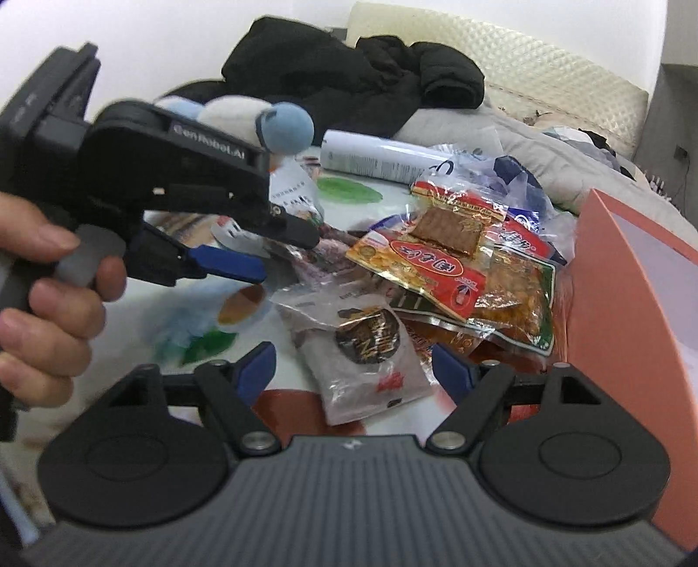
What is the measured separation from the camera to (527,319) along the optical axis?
8.04 inches

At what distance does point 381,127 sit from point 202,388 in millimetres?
551

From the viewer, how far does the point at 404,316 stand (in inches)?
8.26

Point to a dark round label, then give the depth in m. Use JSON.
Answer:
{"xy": [361, 344], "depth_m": 0.189}

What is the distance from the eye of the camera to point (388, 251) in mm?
232

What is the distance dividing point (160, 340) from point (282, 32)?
62.8 cm

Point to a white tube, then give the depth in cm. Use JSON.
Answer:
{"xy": [379, 158], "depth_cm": 42.6}

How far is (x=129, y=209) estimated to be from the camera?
0.12m

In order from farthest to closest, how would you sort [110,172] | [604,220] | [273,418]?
[604,220]
[273,418]
[110,172]

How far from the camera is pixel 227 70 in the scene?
553 millimetres

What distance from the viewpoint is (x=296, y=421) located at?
166mm

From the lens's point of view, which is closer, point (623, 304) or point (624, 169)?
point (623, 304)

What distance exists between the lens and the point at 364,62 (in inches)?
21.72

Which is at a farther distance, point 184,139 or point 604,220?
point 604,220

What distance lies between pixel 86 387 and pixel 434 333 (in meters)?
0.24

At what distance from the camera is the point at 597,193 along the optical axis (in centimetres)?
24.4

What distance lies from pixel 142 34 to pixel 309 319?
143.7 centimetres

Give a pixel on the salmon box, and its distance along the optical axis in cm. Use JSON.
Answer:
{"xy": [611, 297], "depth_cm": 15.4}

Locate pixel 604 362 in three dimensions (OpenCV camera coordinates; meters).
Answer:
(0.137, 0.050, 0.133)

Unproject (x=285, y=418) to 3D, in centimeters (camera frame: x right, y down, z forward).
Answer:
(-3.8, 8.3, 16.6)
